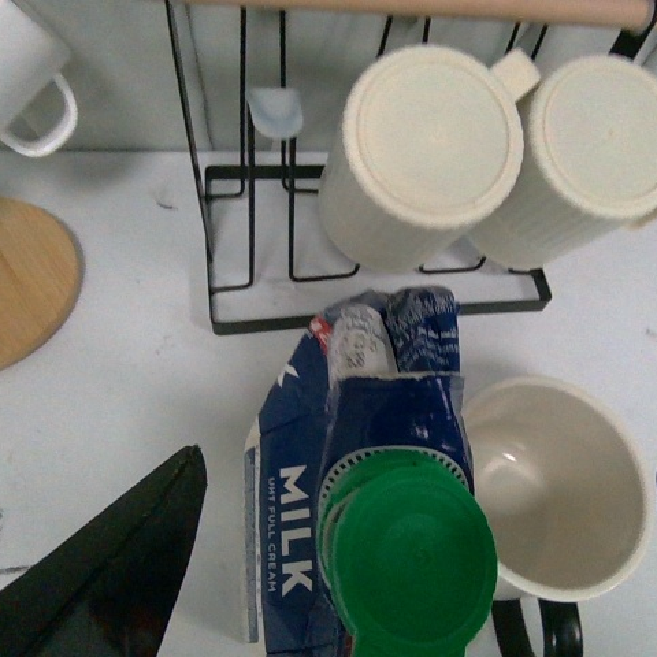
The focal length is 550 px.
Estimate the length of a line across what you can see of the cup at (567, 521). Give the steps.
Physical span: about 9.6 cm
Edge pixels: (545, 378), (580, 600)
Span in the image = sqrt((580 - 545)^2 + (600 - 378)^2) = 225 px
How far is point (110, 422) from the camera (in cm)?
29.8
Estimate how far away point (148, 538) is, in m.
0.078
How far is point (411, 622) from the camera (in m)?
0.085
